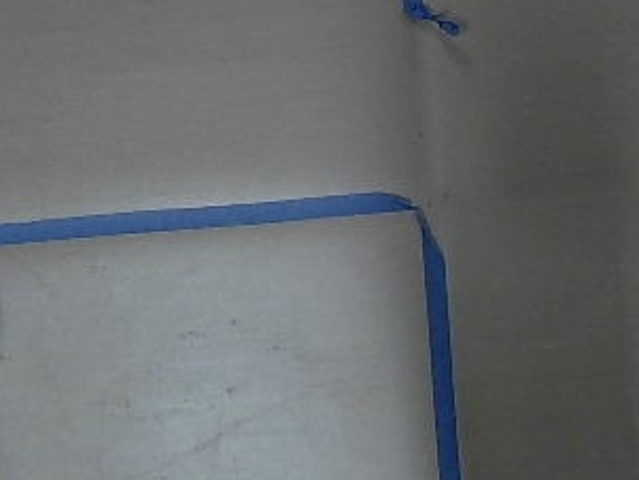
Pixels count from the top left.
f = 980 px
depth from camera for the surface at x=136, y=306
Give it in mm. 474
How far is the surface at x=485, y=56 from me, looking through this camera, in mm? 446
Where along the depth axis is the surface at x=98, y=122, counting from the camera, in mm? 465
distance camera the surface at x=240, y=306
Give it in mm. 469
